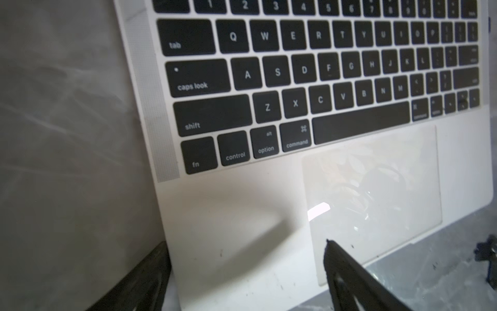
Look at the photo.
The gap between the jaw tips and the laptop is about 8.6cm.
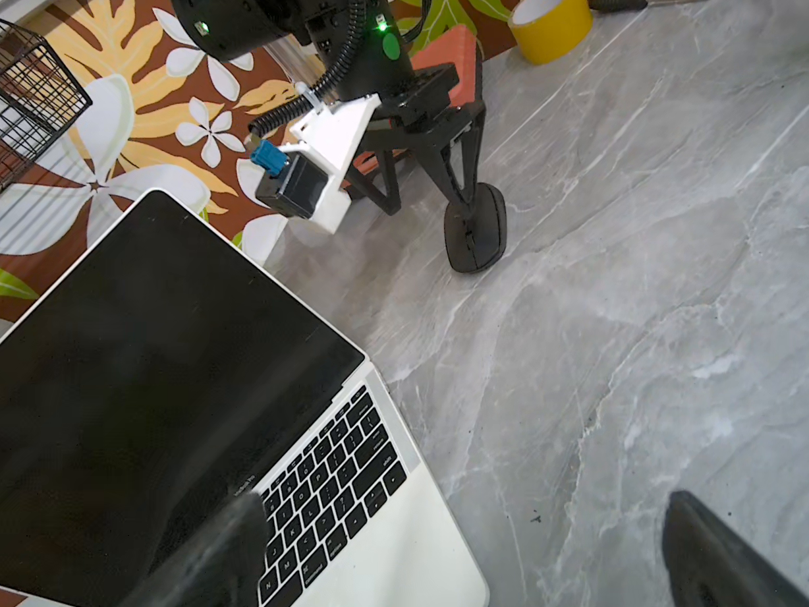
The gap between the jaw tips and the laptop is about 33.3cm.
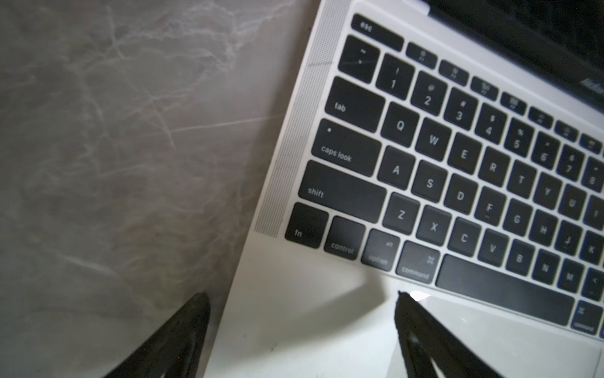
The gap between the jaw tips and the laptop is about 8.2cm.
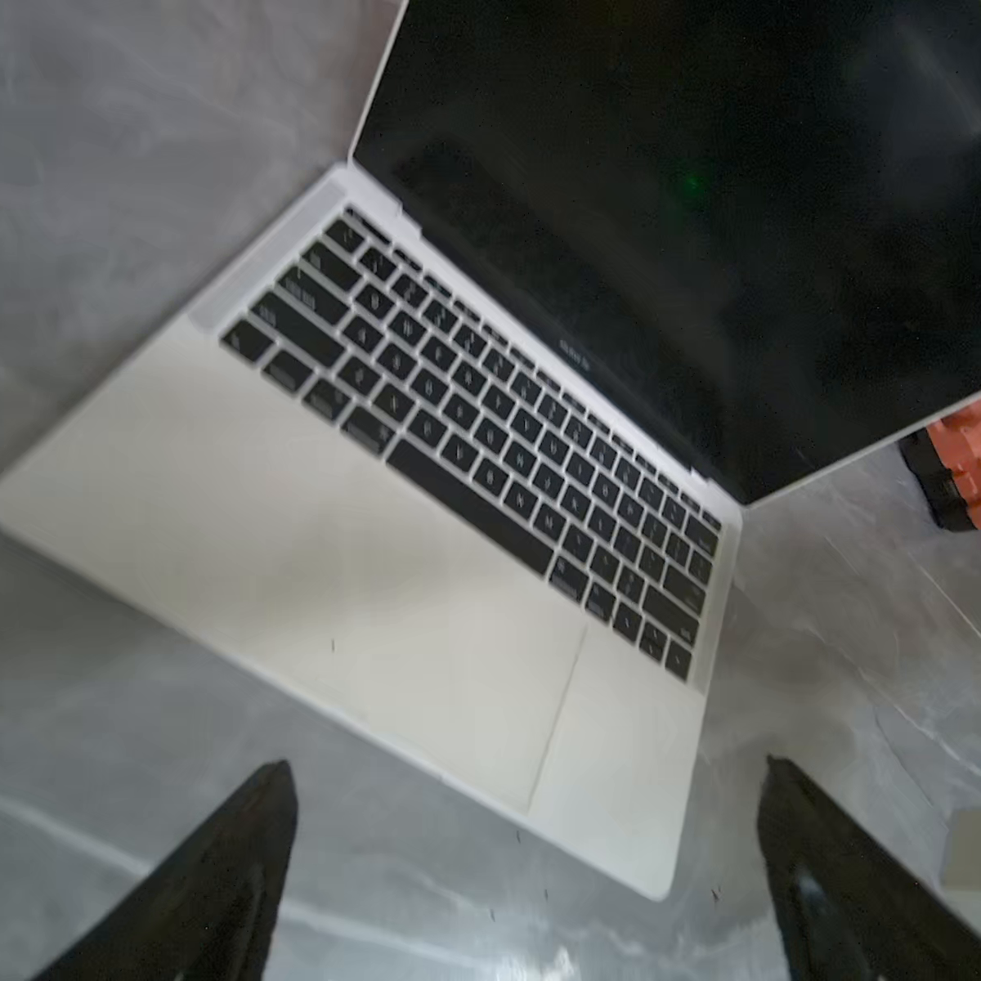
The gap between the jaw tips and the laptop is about 23.5cm.
